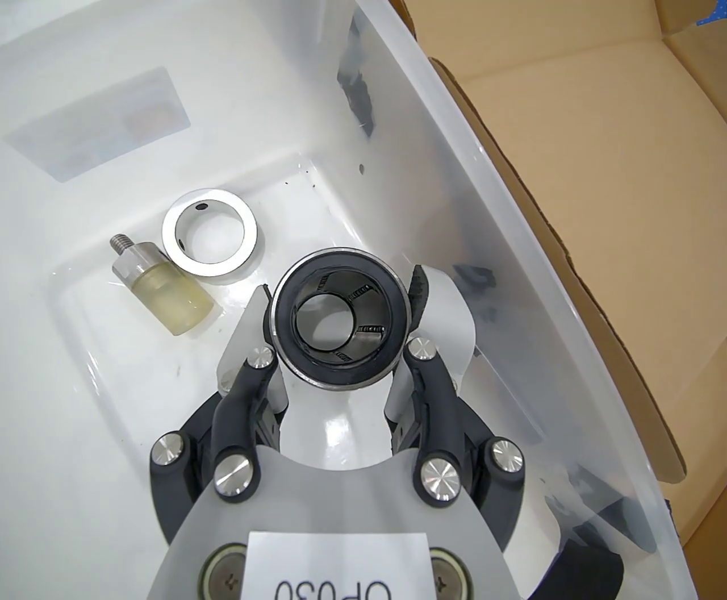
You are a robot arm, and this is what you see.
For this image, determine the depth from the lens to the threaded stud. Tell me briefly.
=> About 13.7 centimeters from the camera.
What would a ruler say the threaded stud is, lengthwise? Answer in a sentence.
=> I'd put the threaded stud at 6.7 centimeters.
